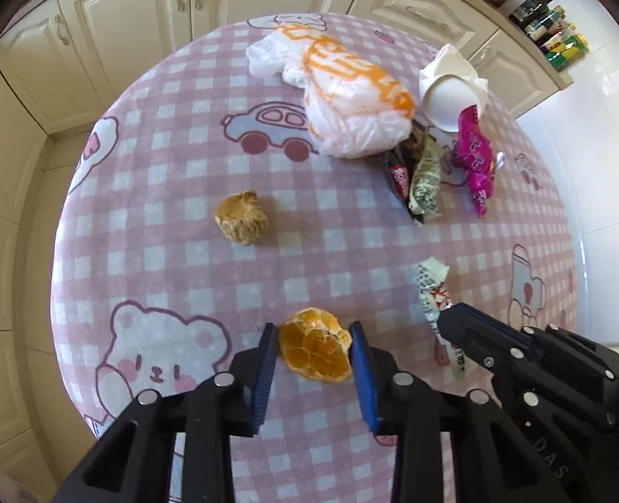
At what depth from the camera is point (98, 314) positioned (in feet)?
0.329

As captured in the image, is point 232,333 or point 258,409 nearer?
point 258,409

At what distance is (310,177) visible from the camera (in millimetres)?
145

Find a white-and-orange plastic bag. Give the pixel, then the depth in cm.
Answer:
(346,98), 11.6 cm

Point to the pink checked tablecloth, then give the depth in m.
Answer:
(182,245), 0.120 m

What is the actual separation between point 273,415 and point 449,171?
0.208m

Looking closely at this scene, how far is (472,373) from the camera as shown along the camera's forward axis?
0.147 m

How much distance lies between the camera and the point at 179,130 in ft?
0.431

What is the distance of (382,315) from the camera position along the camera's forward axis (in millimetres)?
139

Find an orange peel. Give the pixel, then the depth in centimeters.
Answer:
[314,349], 11.3 centimeters

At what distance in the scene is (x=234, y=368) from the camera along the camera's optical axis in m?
0.085

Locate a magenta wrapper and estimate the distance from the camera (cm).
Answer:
(477, 161), 15.3 cm

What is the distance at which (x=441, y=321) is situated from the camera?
121 mm

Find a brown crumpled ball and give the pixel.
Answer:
[242, 216]

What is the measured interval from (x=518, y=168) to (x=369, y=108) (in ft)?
0.766

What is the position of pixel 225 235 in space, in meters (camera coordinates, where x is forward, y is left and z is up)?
(0.127, 0.043, 0.008)

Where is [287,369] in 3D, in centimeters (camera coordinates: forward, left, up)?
(12.0, 1.1, -5.9)

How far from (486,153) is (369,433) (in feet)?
0.679

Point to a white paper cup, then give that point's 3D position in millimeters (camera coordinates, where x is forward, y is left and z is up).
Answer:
[452, 96], at (153, -111, 123)

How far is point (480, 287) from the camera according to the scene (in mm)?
163

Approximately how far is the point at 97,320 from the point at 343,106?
0.172m

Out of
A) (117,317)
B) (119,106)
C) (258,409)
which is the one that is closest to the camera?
(258,409)

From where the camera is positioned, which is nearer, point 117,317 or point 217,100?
point 117,317
